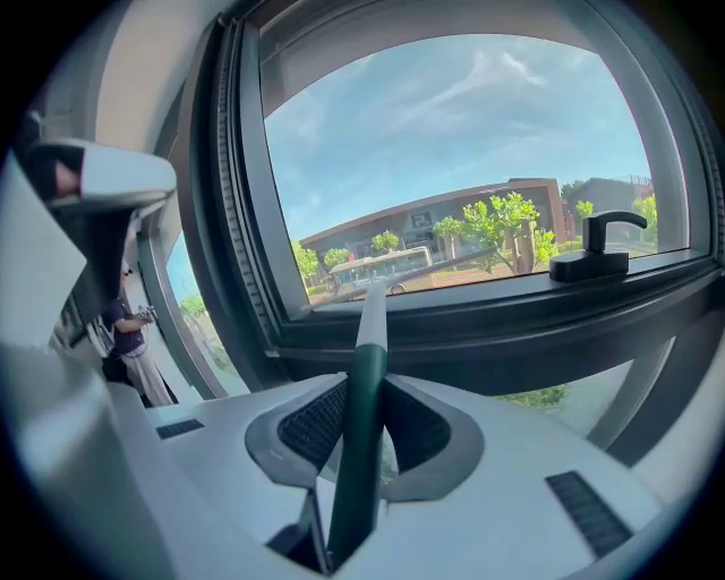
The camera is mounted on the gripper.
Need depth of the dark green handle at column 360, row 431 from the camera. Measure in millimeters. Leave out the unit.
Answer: 81
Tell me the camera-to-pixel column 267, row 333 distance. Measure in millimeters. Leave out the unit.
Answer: 221
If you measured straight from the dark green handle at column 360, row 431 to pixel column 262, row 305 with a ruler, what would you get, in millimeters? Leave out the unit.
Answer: 202
